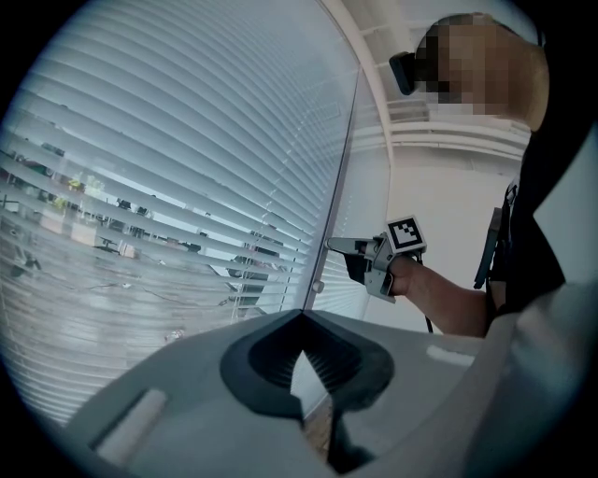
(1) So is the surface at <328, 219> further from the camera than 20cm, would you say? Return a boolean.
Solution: True
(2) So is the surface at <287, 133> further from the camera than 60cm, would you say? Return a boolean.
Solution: False
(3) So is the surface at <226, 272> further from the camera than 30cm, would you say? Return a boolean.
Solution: False
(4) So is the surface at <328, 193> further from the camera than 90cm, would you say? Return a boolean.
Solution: False
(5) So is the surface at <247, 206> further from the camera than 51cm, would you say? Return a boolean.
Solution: False
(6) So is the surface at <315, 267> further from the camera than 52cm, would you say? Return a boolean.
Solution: False
